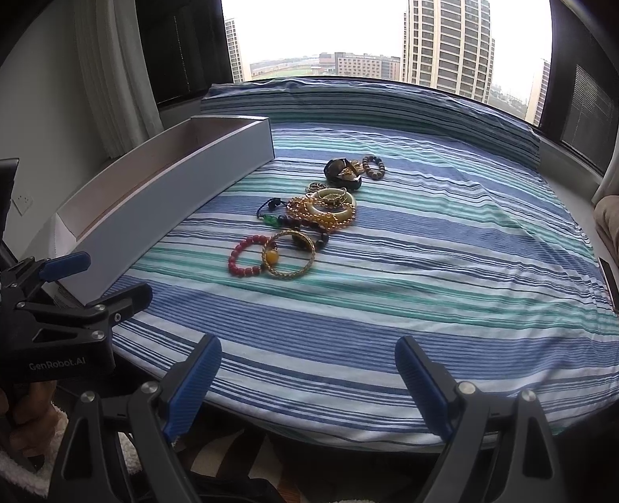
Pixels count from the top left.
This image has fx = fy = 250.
1. Looking at this photo, what's the depth of pixel (364, 369)?
It's roughly 217 mm from the lens.
2. Looking at this photo, what's the depth of pixel (458, 237)?
It's roughly 330 mm from the lens.
3. Looking at this photo, what's the depth of pixel (337, 122)?
It's roughly 679 mm from the lens.
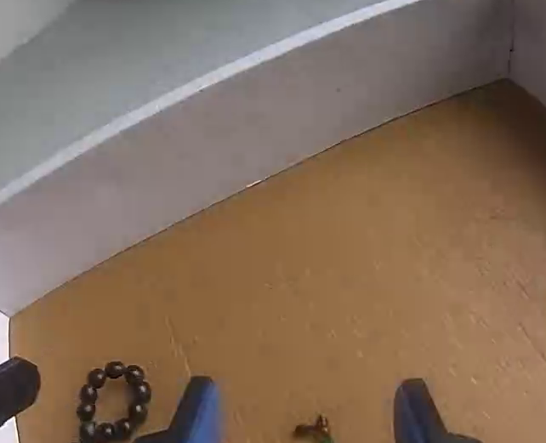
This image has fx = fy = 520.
4. Looking at this photo, what's the depth of pixel (98, 372)?
It's roughly 305 mm from the lens.
5. Looking at this photo, what's the depth of pixel (6, 127)?
It's roughly 586 mm from the lens.
6. Looking at this photo, what's the depth of pixel (50, 53)?
It's roughly 683 mm from the lens.
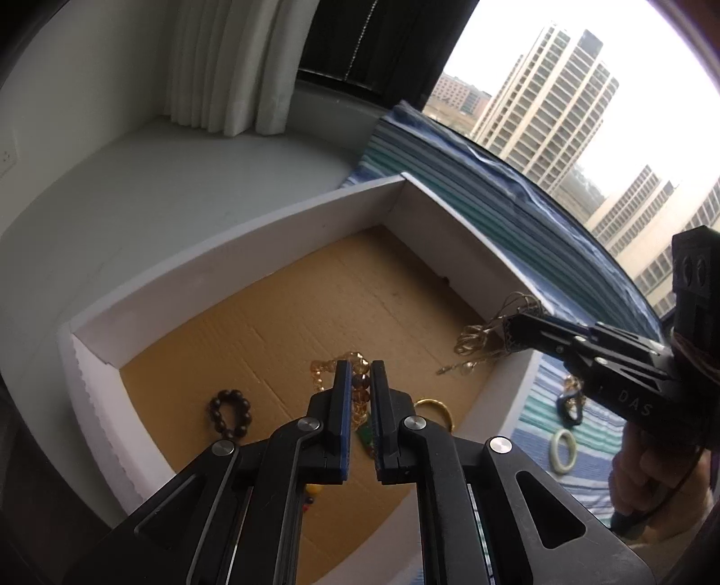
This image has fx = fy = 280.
7. Looking at this photo, what's the depth of pixel (382, 317)?
It's roughly 354 mm from the lens.
8. Looking at this photo, what's the depth of pixel (241, 453)?
It's roughly 61 mm from the lens.
9. Looking at this photo, what's the depth of pixel (240, 156)?
It's roughly 479 mm from the lens.
